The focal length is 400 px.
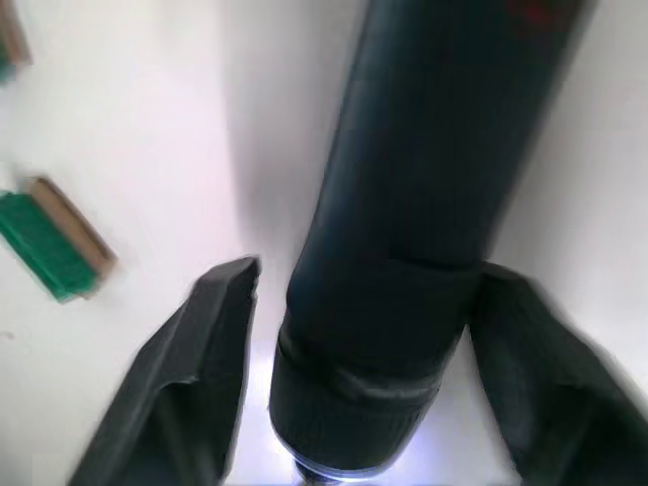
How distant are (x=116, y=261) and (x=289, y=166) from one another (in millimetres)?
81

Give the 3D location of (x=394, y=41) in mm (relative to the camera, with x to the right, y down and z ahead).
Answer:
(11, -35, 69)

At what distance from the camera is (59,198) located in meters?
0.144

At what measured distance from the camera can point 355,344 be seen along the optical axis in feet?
0.275

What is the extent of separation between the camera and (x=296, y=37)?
9.7cm

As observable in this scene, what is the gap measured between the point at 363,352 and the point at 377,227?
0.028m

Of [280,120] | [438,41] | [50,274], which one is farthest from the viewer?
[50,274]

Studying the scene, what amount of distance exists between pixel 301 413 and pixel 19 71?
14.7 centimetres

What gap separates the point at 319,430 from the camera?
0.303 ft

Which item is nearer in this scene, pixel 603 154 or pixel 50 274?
pixel 603 154

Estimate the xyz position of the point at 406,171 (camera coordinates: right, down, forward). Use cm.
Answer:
(1.4, -1.2, 7.2)

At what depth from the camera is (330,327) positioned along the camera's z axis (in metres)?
0.084

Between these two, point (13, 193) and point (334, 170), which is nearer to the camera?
point (334, 170)

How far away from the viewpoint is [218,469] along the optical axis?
2.82 inches

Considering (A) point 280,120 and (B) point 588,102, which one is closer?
(B) point 588,102

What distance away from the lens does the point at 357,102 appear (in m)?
0.075

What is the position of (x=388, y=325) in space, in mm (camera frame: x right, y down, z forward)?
(12, 17, 82)

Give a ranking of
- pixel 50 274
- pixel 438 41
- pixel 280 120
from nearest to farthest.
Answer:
pixel 438 41 → pixel 280 120 → pixel 50 274

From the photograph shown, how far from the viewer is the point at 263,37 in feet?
0.328

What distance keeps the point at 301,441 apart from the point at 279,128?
0.261ft

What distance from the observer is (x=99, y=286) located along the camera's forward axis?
151mm

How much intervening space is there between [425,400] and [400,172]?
0.054m
